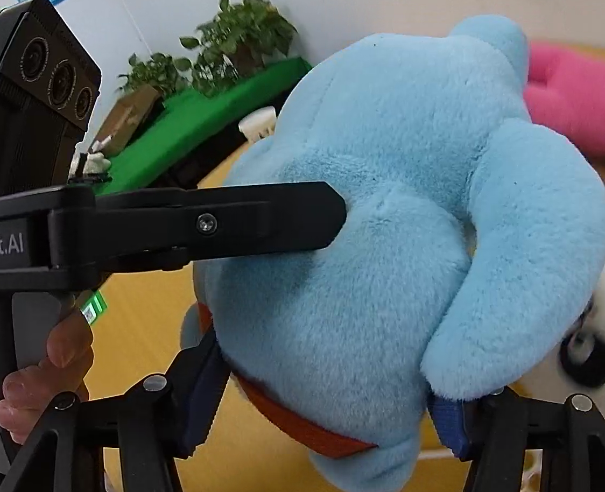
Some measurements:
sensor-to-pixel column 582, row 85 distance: 237 millimeters
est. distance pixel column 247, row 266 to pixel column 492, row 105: 85 millimeters
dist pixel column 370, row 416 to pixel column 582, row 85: 392 millimeters
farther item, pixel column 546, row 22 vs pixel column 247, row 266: pixel column 546, row 22
